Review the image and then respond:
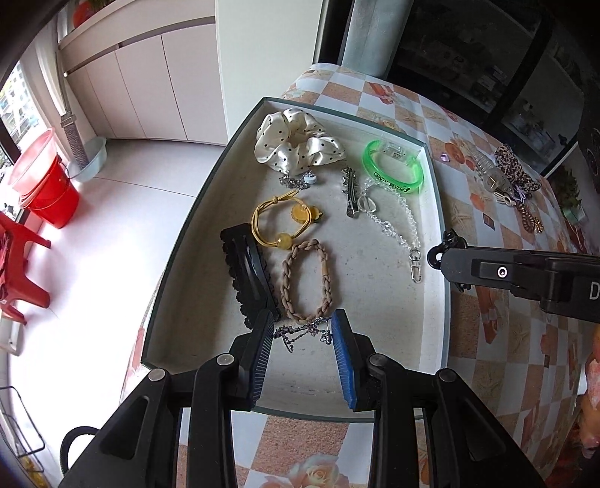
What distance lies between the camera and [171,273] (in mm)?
140

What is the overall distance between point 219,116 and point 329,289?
87.6 centimetres

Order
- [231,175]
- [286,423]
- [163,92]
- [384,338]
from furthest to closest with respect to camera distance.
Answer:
[163,92] > [231,175] > [384,338] > [286,423]

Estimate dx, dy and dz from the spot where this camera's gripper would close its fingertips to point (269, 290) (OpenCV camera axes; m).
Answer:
(-0.024, -0.010, 0.035)

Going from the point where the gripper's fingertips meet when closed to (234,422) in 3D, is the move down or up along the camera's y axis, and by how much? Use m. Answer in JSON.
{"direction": "down", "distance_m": 0.087}

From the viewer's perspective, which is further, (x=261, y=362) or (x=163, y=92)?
(x=163, y=92)

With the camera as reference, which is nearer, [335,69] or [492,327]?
[492,327]

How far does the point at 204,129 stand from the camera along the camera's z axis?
0.816 metres

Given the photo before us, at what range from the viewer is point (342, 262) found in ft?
0.619

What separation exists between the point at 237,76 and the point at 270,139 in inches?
19.16

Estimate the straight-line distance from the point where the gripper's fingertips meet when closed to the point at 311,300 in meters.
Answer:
0.043

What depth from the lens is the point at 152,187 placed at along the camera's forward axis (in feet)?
2.830

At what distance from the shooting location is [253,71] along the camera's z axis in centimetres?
44.7

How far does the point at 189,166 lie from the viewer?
91.2cm

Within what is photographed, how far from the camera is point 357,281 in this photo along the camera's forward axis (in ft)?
0.605

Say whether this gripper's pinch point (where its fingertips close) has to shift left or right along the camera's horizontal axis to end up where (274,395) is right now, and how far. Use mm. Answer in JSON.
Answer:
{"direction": "left", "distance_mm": 20}

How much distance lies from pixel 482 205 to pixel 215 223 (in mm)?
345

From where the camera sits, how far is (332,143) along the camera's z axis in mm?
204

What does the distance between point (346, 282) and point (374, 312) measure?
34 mm

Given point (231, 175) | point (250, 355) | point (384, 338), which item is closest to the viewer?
point (250, 355)

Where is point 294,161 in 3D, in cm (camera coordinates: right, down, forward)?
(-0.8, -8.7, 20.2)

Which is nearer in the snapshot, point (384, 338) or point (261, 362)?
point (261, 362)

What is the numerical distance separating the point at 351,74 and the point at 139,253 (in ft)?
3.009

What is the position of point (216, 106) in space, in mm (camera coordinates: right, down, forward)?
(-325, -565, 695)

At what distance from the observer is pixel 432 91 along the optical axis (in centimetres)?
62.5

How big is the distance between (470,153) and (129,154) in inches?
57.54

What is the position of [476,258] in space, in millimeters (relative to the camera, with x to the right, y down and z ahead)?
(90, 1, 95)
